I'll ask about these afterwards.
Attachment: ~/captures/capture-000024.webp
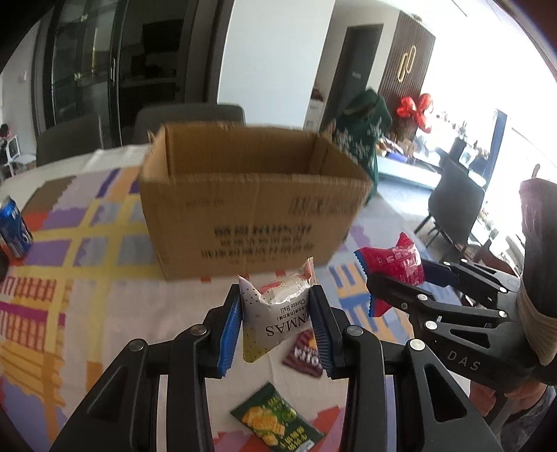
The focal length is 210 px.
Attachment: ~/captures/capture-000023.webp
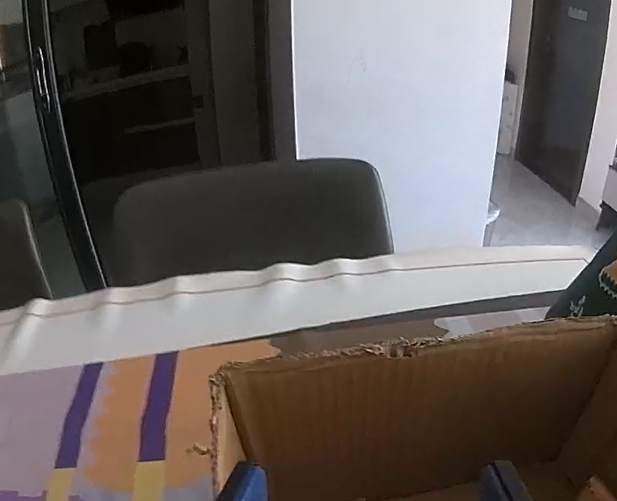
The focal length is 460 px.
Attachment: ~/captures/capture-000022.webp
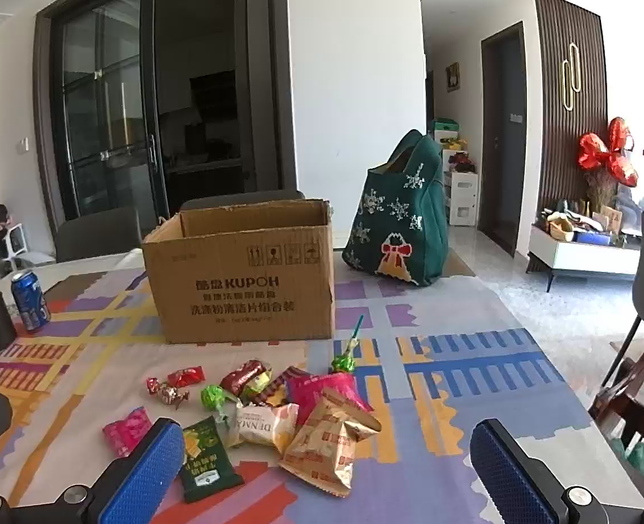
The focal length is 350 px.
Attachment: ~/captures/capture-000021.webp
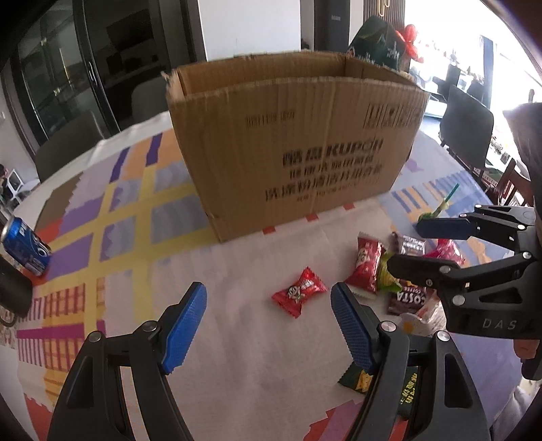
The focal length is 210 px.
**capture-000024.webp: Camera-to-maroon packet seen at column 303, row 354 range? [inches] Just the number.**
8.1

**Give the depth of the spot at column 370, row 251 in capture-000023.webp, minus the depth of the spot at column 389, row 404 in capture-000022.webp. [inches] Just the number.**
11.4

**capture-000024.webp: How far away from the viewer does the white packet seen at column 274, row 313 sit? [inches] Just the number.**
4.1

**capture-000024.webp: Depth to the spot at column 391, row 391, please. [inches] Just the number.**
7.3

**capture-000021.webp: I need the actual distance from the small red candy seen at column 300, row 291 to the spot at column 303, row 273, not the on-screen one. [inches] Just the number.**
0.8

